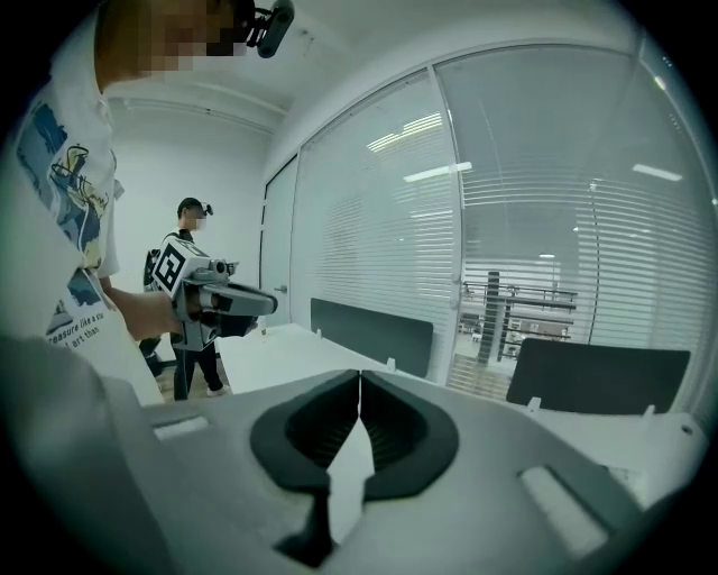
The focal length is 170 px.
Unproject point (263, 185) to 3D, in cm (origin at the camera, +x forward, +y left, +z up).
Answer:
(197.2, 134.5, 139.3)

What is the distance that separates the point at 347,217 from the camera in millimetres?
916

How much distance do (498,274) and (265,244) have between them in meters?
2.161

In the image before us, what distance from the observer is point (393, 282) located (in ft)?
2.410

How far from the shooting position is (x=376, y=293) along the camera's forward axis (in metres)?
0.791

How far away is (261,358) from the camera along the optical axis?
0.730 metres

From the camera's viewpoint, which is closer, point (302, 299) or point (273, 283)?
point (302, 299)

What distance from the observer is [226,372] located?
1.863 ft

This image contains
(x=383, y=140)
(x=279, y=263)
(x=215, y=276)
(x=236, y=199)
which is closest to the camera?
(x=215, y=276)

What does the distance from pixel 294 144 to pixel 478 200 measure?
1.884m

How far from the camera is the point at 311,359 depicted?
0.774m

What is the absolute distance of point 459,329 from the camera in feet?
1.827

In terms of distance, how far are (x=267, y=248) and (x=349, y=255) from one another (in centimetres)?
137.5

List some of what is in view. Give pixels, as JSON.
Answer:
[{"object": "person", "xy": [193, 303]}, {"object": "open slats", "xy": [517, 321]}]

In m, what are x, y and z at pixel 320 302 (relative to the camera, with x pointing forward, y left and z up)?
(1.041, 0.247, -0.105)

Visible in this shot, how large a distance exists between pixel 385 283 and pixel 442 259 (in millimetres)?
270

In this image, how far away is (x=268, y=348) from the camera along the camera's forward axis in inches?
33.03

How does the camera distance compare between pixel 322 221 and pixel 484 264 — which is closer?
pixel 484 264
